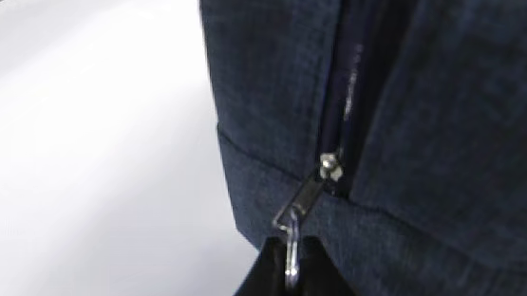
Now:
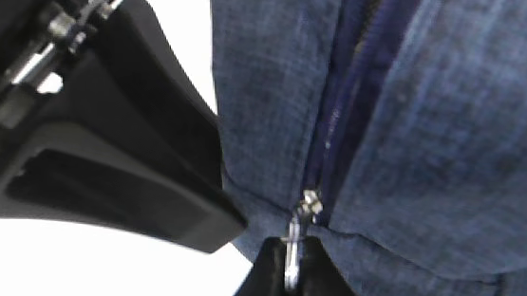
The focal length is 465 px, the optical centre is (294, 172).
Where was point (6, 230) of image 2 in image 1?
[8, 210]
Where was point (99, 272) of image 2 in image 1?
[100, 256]
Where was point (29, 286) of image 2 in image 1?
[28, 269]
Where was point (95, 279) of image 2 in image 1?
[96, 263]
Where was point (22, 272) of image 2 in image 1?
[21, 254]
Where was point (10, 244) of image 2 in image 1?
[12, 225]
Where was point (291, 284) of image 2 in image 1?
moved
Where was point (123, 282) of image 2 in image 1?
[125, 267]
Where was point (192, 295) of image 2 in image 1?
[197, 283]
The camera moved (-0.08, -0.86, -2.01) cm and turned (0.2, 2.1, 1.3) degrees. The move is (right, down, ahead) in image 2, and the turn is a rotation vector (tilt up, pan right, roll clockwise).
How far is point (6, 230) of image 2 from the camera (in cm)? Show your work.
In image 1: (8, 210)
Lens distortion: small
Without the rotation = (8, 210) rotated by (-0.2, -2.1, -1.3) degrees = (-15, 219)
Shift in x = -15 - 6 = -21 px
Pixels from centre = -15 - 294 = -309 px
Depth = (focal length * move right - pixels from centre * move ahead) / shift = (465 * (-0.08) - (-309) * (-2.01)) / (-21) = (-37.2 - 621.09) / (-21) = -658.29 / (-21) = 31.3 cm
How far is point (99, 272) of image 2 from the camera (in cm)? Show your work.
In image 1: (100, 256)
Lens distortion: small
Without the rotation = (100, 256) rotated by (-0.2, -2.1, -1.3) degrees = (82, 264)
Shift in x = 82 - 99 = -17 px
Pixels from centre = 82 - 294 = -212 px
Depth = (focal length * move right - pixels from centre * move ahead) / shift = (465 * (-0.08) - (-212) * (-2.01)) / (-17) = (-37.2 - 426.12) / (-17) = -463.32 / (-17) = 27.3 cm
